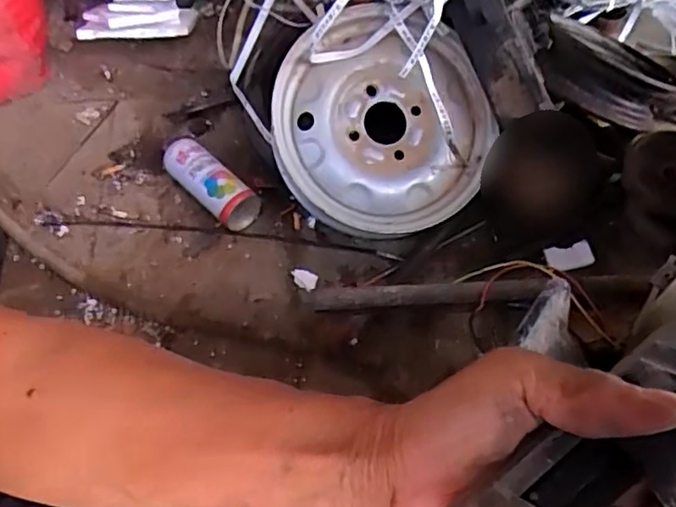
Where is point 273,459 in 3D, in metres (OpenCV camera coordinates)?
(-0.026, 0.083, 0.248)

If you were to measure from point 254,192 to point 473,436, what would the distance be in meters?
0.76

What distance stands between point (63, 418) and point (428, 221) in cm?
65.7

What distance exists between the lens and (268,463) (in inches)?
9.78

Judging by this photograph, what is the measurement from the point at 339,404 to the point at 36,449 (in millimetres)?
135

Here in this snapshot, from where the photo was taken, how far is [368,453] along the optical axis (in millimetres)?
236

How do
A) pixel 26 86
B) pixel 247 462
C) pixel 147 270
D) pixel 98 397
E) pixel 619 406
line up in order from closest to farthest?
pixel 619 406 < pixel 247 462 < pixel 98 397 < pixel 147 270 < pixel 26 86

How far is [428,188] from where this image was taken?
2.868 ft

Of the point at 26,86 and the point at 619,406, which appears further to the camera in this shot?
the point at 26,86

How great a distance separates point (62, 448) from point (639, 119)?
81.6cm

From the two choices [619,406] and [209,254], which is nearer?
[619,406]

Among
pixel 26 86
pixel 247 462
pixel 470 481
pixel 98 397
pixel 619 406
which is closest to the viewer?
pixel 619 406

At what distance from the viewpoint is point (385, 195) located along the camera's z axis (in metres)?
0.88

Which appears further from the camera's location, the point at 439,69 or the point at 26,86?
the point at 26,86

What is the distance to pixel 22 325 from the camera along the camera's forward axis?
29.8 centimetres

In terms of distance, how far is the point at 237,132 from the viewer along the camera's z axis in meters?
1.03

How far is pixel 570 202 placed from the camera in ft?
2.79

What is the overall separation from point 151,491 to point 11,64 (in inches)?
37.99

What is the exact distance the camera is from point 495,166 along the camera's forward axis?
78.6cm

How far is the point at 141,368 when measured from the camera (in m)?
0.28

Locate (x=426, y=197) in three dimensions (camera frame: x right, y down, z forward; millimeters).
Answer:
(126, -77, 874)

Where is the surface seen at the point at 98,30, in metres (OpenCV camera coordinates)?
(-0.376, -0.352, 1.033)

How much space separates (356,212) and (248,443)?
63.7 cm
